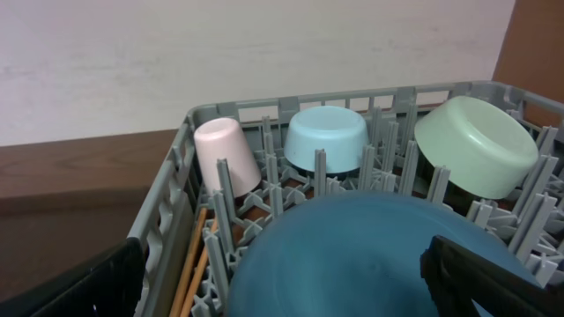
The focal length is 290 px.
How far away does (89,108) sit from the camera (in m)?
0.569

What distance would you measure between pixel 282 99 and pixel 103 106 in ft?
1.246

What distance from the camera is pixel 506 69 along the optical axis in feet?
1.929

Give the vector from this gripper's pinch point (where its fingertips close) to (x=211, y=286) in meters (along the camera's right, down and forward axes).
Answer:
(-0.061, 0.082, 0.163)

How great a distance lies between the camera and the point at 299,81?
58.2cm

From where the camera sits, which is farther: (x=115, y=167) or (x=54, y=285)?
(x=115, y=167)

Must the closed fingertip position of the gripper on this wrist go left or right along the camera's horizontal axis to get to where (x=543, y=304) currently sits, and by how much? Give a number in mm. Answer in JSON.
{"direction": "right", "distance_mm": 55}

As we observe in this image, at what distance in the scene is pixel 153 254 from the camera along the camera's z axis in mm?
223

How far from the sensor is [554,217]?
0.309 meters

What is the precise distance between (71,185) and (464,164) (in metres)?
0.530

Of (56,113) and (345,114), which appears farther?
(56,113)

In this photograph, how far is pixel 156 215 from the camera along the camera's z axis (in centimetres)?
23.7

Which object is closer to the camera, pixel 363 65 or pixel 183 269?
pixel 183 269

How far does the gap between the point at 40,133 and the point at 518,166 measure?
0.788 metres

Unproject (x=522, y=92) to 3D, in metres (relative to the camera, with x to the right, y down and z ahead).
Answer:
(0.346, -0.092, 0.403)

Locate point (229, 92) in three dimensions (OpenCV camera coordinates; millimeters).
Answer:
(-101, -132, 580)

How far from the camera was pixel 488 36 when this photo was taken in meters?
0.574

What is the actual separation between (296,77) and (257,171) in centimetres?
28.0

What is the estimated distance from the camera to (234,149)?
33.9 cm

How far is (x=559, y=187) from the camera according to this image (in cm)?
35.1

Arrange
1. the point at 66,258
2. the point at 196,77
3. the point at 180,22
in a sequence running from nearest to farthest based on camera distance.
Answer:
1. the point at 66,258
2. the point at 180,22
3. the point at 196,77

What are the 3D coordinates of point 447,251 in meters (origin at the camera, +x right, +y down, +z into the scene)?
(0.050, 0.028, 0.084)

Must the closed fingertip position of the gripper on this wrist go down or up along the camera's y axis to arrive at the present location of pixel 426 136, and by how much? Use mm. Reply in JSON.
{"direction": "up", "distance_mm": 57}

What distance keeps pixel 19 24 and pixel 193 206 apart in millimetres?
470

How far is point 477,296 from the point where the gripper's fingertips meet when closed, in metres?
0.055

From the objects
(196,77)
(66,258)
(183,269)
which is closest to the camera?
(183,269)

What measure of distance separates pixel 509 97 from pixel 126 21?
0.638 meters
